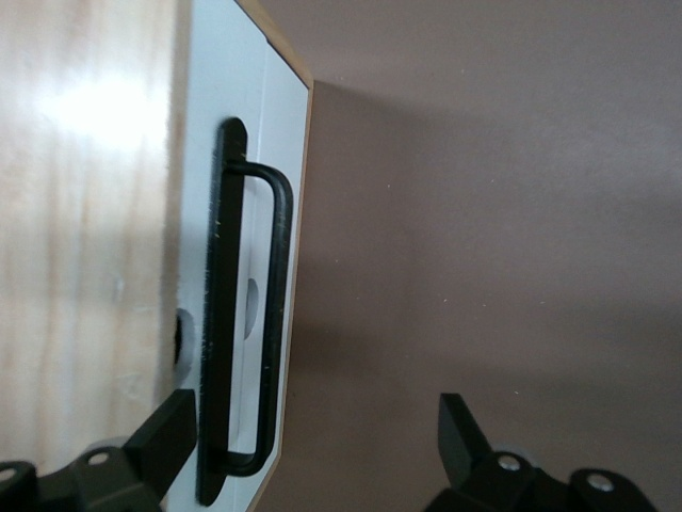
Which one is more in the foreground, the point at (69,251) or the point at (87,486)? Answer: point at (87,486)
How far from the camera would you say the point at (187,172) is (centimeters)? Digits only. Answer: 17
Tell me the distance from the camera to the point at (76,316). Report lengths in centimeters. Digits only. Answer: 17
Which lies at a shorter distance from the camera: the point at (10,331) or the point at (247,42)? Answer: point at (10,331)
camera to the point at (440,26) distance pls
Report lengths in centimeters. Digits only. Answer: 33
